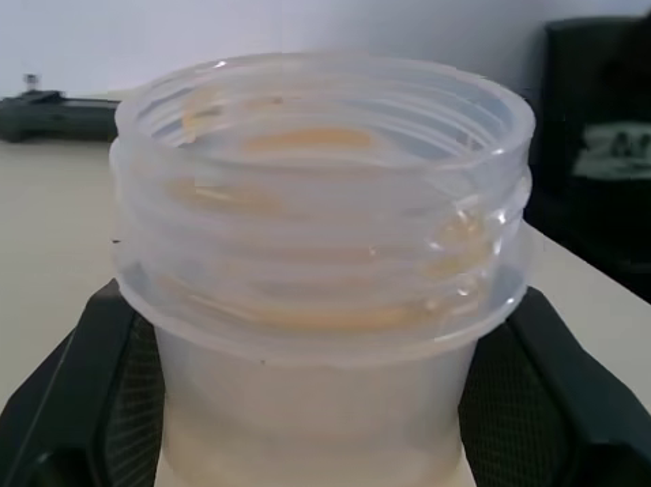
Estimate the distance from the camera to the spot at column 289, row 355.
About 61 mm from the camera.
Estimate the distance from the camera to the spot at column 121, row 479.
About 59 mm from the camera.
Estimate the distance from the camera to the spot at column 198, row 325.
About 63 mm from the camera.
